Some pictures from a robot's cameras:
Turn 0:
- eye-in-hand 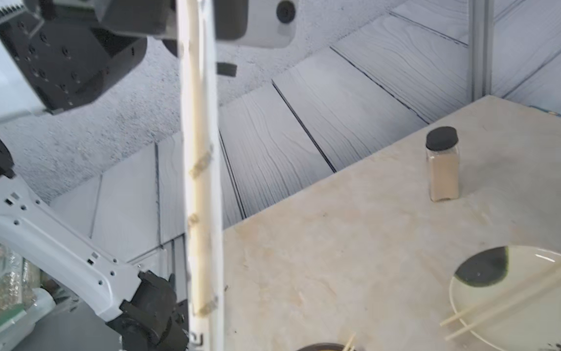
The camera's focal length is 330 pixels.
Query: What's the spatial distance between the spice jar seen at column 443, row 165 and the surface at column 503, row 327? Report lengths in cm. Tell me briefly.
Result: Best guess: 23.1 centimeters.
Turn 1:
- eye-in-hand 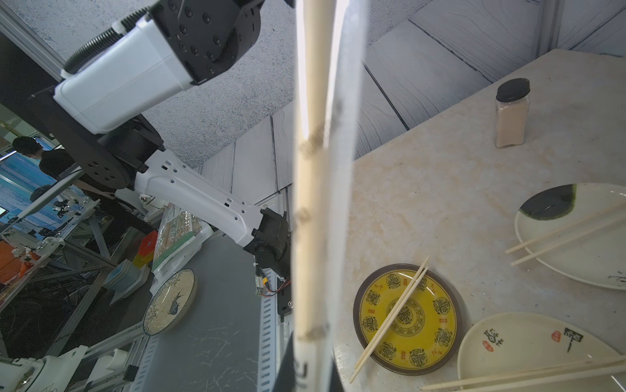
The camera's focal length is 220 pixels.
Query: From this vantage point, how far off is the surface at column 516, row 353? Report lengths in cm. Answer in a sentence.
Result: It's 25.3 centimeters away.
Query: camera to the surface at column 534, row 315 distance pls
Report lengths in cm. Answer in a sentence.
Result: I'd estimate 25.7 centimeters.
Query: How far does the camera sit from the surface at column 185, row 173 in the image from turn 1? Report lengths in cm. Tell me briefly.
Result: About 34.0 centimeters from the camera.
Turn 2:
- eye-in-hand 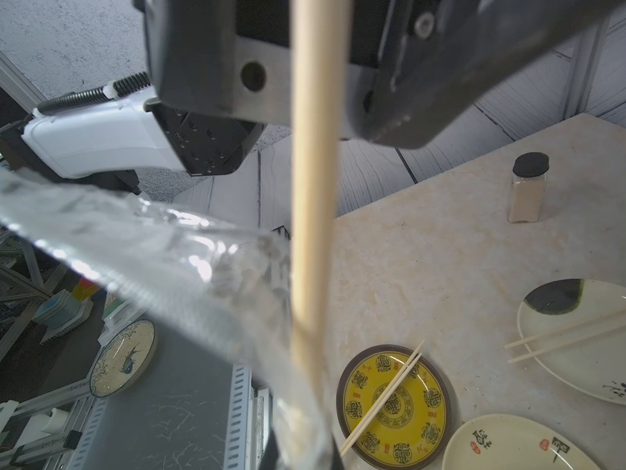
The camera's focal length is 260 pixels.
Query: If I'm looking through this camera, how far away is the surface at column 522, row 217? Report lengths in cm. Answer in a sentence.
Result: I'd say 46.9 centimeters.
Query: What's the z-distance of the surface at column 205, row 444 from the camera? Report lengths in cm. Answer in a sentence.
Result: The depth is 41.3 centimeters.
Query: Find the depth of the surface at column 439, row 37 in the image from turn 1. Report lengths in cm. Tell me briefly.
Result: Maybe 52.0 centimeters.
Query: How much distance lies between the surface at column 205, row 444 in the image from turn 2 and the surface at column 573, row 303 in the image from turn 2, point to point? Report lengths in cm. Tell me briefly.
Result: Roughly 57.9 centimeters in a straight line.
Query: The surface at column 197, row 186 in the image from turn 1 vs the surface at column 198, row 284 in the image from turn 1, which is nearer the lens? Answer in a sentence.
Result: Pretty sure it's the surface at column 197, row 186 in the image from turn 1.
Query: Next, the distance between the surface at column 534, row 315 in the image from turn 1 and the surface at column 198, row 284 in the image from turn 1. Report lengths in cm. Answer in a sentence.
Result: I'd say 69.4 centimeters.
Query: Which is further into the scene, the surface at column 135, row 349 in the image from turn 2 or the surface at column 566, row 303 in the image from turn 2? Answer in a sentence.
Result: The surface at column 135, row 349 in the image from turn 2 is deeper.
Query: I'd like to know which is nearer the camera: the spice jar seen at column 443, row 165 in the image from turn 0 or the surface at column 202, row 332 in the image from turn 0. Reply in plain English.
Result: The surface at column 202, row 332 in the image from turn 0, I think.
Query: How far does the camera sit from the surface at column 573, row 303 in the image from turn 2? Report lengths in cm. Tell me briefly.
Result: Roughly 36.0 centimeters from the viewpoint.
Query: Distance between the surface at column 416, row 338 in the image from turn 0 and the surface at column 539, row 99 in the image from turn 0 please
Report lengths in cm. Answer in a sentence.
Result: That's roughly 53.0 centimeters.
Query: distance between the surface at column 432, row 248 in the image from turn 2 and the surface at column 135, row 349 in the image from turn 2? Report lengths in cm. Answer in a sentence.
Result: It's about 70.2 centimeters.
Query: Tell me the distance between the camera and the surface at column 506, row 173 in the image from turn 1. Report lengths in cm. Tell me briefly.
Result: 39.5 centimeters from the camera.
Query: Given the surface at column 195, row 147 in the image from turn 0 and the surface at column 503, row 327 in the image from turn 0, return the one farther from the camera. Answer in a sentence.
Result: It would be the surface at column 503, row 327 in the image from turn 0.
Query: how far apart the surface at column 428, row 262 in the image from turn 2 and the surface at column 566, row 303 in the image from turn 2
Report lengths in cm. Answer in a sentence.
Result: It's about 18.6 centimeters.
